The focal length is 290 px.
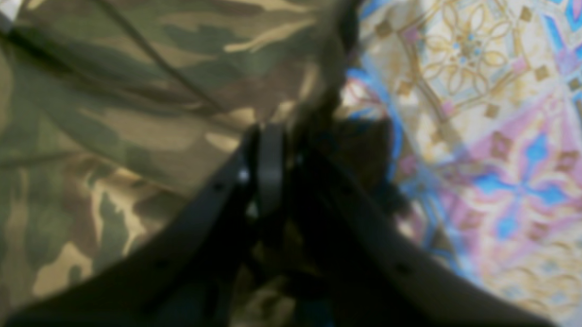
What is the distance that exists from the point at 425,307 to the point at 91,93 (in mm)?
158

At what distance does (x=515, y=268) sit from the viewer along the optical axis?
20.1 centimetres

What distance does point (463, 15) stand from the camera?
165mm

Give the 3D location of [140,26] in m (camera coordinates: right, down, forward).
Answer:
(-0.071, -0.065, 0.134)

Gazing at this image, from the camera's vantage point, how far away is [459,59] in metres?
0.170

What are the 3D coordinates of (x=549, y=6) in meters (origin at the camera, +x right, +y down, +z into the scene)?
(0.149, -0.091, 0.170)

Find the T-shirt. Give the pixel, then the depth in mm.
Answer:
[100,102], 136 mm

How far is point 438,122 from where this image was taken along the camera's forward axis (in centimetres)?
17.6

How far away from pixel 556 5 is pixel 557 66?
3.4cm

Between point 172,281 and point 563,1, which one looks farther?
point 563,1

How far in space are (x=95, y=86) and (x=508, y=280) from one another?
0.907 feet

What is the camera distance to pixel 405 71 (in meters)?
0.168

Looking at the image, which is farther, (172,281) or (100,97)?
(100,97)

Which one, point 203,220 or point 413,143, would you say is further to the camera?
point 413,143

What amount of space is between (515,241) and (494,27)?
0.446 feet

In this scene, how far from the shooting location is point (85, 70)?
13.5 centimetres

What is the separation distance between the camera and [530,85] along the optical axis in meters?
0.178

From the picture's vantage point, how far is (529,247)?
20.0cm
